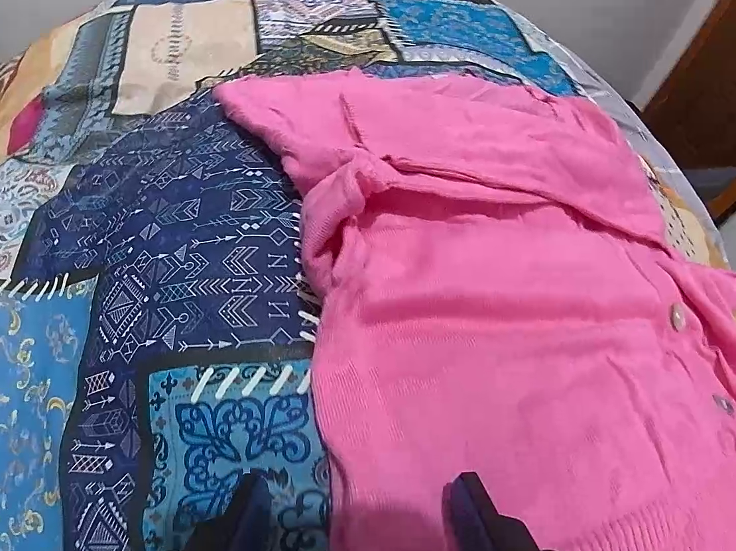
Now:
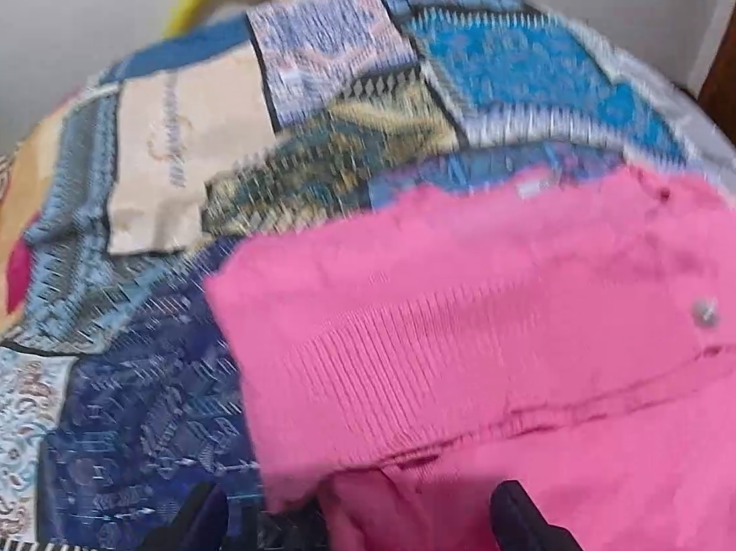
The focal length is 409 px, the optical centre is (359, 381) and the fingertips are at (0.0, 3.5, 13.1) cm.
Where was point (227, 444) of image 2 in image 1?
[217, 163]
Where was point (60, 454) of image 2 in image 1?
[54, 212]
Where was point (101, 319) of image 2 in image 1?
[100, 149]
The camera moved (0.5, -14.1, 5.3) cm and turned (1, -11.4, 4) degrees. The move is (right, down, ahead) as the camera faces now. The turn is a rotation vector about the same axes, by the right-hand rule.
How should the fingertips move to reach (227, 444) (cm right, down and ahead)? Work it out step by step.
Match in image 1: (217, 163)
Lens distortion: too large to triangulate
Estimated depth ≈ 16.1 cm
Right of the camera ≈ -5.5 cm
Down from the camera ≈ 2.6 cm
From the fingertips = (right, down, depth) - fingertips = (-5.5, 2.6, 16.1) - (0.0, 3.5, 13.1) = (-5.5, -0.9, 3.0) cm
Between the fingers? no
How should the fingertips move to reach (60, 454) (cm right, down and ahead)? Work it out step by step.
Match in image 1: (54, 212)
Lens distortion: too large to triangulate
Estimated depth ≈ 19.2 cm
Right of the camera ≈ -17.8 cm
Down from the camera ≈ 4.4 cm
From the fingertips = (right, down, depth) - fingertips = (-17.8, 4.4, 19.2) - (0.0, 3.5, 13.1) = (-17.8, 0.9, 6.1) cm
Between the fingers? no
